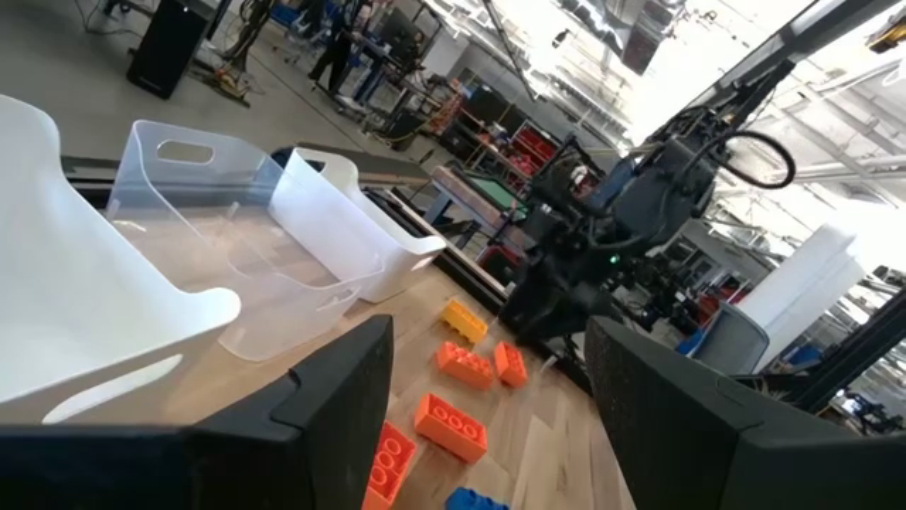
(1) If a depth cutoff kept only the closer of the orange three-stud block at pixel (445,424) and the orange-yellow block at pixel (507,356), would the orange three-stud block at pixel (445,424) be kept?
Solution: Yes
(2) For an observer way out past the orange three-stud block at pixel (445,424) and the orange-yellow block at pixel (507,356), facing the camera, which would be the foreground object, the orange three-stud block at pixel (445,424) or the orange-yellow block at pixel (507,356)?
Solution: The orange-yellow block
